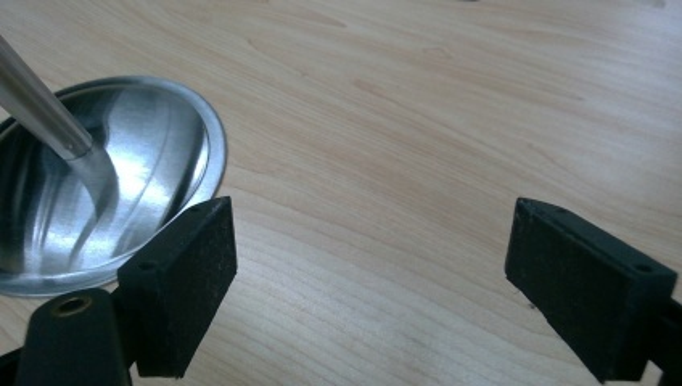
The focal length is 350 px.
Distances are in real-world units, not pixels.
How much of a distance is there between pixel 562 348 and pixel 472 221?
68 mm

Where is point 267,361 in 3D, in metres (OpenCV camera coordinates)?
(-0.031, 0.072, 0.149)

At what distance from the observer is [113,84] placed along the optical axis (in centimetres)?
22.6

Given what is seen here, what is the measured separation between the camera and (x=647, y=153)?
210mm

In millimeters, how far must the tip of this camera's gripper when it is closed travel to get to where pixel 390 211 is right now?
77

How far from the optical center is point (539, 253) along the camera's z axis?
86 mm

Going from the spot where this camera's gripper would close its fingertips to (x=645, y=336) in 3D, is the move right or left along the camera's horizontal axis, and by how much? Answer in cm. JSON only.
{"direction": "right", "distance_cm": 4.9}

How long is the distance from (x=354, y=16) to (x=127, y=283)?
272 millimetres

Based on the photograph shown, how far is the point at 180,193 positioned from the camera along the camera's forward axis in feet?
0.620

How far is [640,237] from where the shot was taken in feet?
0.594

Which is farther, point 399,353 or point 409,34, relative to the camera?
point 409,34

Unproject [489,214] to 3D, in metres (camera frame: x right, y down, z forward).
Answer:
(0.080, 0.012, 0.187)

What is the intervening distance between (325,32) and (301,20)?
0.026m

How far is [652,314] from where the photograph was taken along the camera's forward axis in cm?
6.4

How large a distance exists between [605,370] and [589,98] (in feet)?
0.734

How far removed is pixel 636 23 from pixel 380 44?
0.210 m

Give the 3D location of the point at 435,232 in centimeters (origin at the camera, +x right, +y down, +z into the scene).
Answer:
(4.9, 2.1, 18.1)

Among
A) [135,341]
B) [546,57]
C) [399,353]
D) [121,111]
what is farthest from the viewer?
[546,57]

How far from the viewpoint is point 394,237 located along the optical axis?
0.588 ft

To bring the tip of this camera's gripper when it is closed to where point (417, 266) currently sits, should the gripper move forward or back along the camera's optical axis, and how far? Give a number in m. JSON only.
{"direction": "forward", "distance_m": 0.059}

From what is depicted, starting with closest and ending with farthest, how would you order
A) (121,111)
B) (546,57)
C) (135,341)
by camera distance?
(135,341), (121,111), (546,57)

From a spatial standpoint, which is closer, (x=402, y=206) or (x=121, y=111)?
(x=402, y=206)

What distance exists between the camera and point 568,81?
243 millimetres

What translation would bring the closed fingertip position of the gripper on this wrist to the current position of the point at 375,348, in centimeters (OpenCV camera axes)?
(0.6, 6.1, 3.9)

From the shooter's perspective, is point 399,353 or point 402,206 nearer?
point 399,353

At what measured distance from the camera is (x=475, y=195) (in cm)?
19.3
